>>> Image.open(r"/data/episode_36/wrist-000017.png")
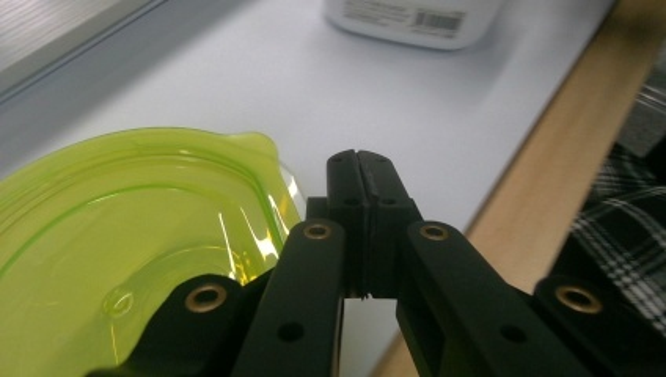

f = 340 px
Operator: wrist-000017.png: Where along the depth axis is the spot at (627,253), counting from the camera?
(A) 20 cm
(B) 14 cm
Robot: (A) 20 cm
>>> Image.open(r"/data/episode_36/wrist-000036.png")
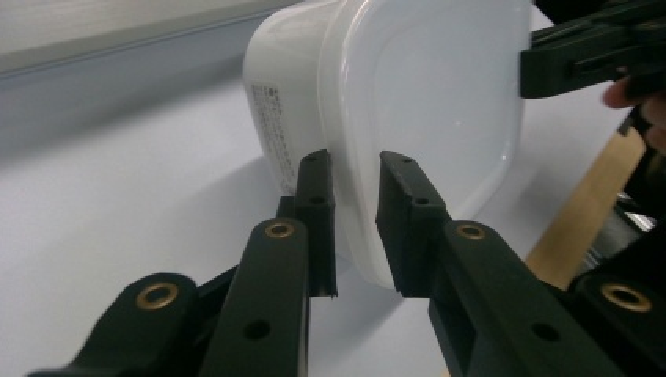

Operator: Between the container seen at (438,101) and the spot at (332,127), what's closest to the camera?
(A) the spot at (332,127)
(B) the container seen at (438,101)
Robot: (A) the spot at (332,127)
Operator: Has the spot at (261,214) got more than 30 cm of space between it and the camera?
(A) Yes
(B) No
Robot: (B) No
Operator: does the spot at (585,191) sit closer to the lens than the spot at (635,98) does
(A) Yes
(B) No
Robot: (B) No
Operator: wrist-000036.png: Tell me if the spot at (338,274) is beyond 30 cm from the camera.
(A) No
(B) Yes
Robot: (A) No
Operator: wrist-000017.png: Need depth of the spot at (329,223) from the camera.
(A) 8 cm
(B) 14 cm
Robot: (A) 8 cm
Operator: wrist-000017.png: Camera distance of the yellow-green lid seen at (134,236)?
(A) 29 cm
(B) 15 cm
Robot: (B) 15 cm
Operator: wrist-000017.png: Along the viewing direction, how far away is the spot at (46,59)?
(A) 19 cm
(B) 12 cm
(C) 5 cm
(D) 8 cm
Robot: (A) 19 cm
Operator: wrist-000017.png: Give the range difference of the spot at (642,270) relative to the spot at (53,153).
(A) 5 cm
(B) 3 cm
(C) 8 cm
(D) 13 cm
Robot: (B) 3 cm
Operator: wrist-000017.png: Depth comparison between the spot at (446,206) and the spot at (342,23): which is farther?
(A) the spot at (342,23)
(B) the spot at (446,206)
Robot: (A) the spot at (342,23)
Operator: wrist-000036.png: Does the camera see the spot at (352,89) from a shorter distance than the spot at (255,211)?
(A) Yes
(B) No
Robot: (A) Yes
